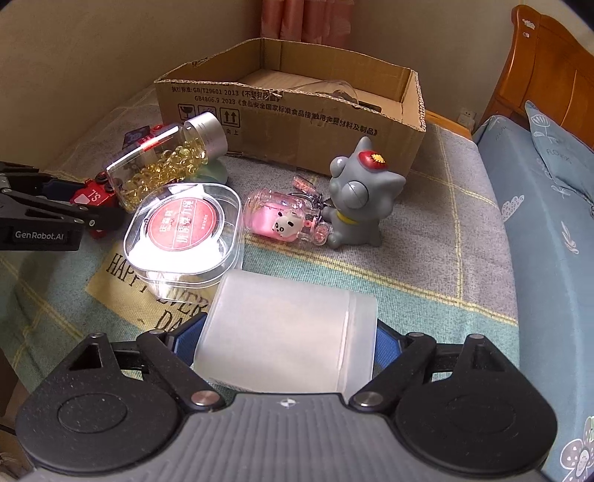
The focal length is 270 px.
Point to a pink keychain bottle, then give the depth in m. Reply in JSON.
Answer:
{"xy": [282, 219], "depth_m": 0.184}

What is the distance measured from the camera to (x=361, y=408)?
54 mm

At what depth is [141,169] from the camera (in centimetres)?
17.2

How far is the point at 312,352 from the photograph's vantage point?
105mm

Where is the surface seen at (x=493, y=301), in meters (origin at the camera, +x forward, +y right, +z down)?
(0.186, 0.176, 0.040)

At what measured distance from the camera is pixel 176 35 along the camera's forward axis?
36.7 cm

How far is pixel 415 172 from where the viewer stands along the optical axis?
27.0 centimetres

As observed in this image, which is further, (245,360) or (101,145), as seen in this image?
(101,145)

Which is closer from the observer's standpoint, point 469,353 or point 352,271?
point 469,353

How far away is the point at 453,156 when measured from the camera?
1.006 feet

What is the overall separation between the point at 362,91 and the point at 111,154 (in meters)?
0.363

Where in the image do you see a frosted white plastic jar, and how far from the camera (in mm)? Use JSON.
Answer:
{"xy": [286, 330], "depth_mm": 111}

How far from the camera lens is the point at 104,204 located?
0.178 metres

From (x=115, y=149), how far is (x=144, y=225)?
0.600ft

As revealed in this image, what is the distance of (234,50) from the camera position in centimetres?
29.7

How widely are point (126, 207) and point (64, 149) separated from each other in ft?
0.793

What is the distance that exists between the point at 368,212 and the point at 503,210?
802mm

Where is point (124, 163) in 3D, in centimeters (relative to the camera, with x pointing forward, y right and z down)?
(16.3, -11.4, -6.4)

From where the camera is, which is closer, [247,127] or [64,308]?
[64,308]
